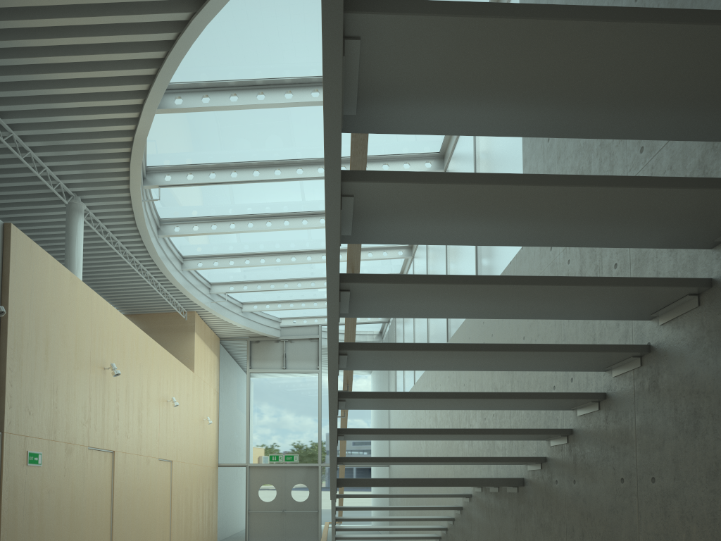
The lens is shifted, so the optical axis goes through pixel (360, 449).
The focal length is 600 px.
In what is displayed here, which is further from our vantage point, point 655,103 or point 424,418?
point 424,418

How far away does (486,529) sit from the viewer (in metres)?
6.00

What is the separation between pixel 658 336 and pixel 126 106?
19.0ft

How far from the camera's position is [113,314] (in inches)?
338

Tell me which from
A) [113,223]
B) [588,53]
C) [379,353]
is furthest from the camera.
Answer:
[113,223]

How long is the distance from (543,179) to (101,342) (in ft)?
24.6

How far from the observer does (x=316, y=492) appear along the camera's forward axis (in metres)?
16.6

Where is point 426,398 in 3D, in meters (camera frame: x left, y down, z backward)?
(-0.37, -0.29, -3.33)

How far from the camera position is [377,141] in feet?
26.0

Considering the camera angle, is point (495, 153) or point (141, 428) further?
point (141, 428)

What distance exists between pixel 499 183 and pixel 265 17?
5051 millimetres

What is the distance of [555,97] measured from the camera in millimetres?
1724

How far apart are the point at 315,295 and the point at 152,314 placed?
385 cm

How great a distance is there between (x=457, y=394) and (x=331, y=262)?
1393 millimetres

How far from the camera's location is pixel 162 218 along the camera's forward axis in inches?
383

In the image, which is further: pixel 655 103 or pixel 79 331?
pixel 79 331

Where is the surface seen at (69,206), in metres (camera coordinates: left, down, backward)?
(3.74, -3.12, -7.69)

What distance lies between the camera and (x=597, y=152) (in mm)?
3482

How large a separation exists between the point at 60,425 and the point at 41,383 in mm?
623

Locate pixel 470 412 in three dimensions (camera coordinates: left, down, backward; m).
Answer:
(-1.24, -0.42, -6.71)

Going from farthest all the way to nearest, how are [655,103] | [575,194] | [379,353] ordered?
1. [379,353]
2. [575,194]
3. [655,103]

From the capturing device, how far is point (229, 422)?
54.2 feet

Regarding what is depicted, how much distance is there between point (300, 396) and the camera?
16662mm
